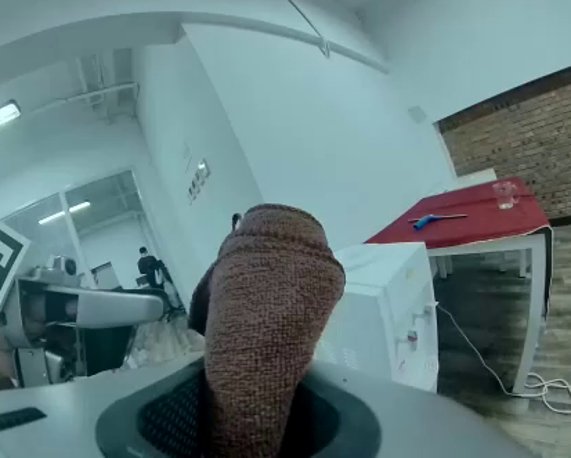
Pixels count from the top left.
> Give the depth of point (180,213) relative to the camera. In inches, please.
75.7in
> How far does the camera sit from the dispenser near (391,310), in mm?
404mm
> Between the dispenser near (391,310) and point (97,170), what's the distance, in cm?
295.2cm
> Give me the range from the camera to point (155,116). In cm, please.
155.3cm
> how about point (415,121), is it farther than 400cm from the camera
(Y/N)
N
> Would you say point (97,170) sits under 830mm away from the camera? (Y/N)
N
